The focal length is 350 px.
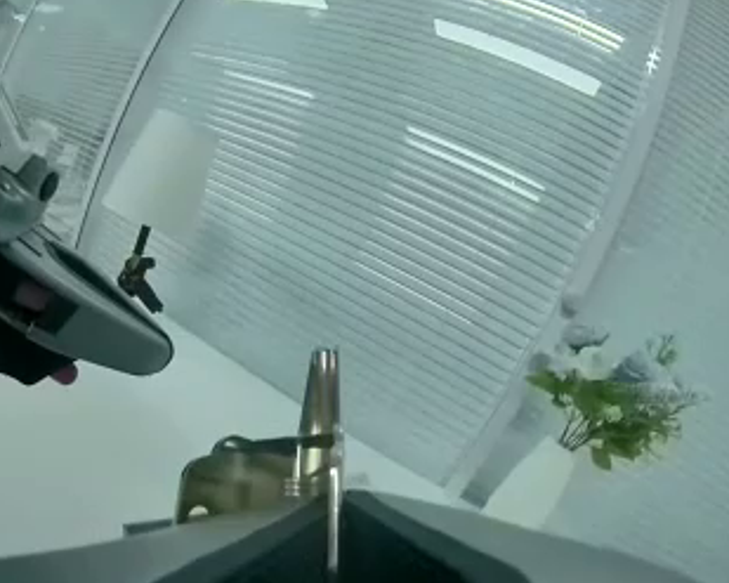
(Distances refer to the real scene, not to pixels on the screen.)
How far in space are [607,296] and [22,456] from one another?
79.4 centimetres

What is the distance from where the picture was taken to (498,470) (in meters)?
0.563

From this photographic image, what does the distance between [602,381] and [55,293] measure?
42.1 centimetres

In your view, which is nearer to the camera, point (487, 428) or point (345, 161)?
point (487, 428)

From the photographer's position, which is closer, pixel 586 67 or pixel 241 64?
pixel 586 67

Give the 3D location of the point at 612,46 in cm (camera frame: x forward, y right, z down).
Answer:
(51.4, 45.6, -44.9)

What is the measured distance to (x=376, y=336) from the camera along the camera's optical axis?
2.048ft

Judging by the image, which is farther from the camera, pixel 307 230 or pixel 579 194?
pixel 307 230

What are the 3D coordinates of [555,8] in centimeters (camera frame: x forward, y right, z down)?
(53.8, 36.7, -53.6)

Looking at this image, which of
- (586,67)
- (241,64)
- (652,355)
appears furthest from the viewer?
(241,64)

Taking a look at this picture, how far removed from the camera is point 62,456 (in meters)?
0.271

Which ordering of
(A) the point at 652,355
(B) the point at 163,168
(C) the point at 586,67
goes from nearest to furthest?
(A) the point at 652,355 < (B) the point at 163,168 < (C) the point at 586,67

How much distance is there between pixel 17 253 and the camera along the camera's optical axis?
0.376ft

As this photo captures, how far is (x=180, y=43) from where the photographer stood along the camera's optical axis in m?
0.735

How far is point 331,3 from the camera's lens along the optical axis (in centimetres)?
64.2

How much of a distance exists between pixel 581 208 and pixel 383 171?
34.3 cm

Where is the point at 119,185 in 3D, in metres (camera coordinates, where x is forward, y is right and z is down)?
(0.458, -0.366, -0.164)

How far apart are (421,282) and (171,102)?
2.373 feet

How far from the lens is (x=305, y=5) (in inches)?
25.80

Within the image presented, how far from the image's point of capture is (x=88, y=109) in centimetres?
80.5

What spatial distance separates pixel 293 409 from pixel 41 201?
0.532 meters

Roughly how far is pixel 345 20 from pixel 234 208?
17.85 inches

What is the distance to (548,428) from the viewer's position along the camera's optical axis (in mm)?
542
